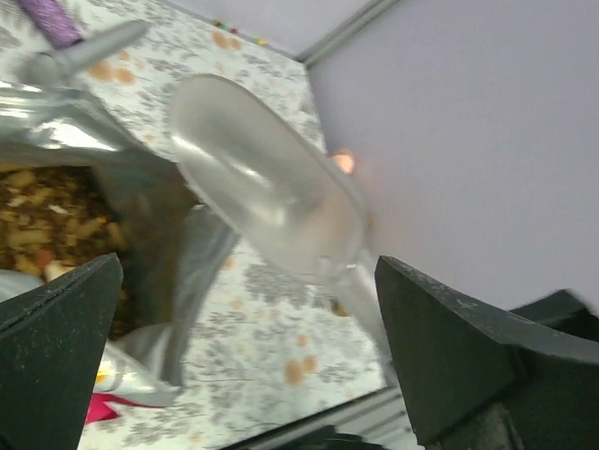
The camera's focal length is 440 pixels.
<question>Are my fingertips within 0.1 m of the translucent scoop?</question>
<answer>yes</answer>
